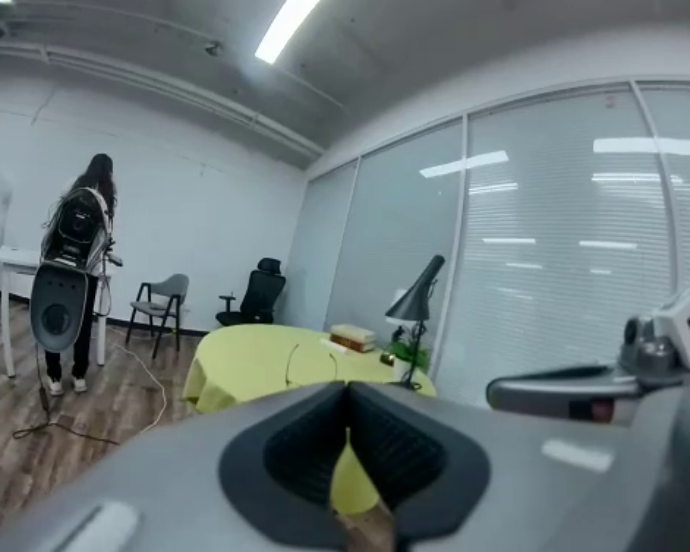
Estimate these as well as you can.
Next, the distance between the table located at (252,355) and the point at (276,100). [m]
Somewhere around 3.217 metres.
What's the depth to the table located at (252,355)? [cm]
The table located at (252,355) sits about 78.1 centimetres away.
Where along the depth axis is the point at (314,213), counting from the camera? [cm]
Around 261.5 centimetres.
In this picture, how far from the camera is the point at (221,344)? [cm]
About 79.3 centimetres.
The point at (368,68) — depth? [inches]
The camera is 80.6 inches from the point at (368,68).
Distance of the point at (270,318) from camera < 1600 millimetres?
no
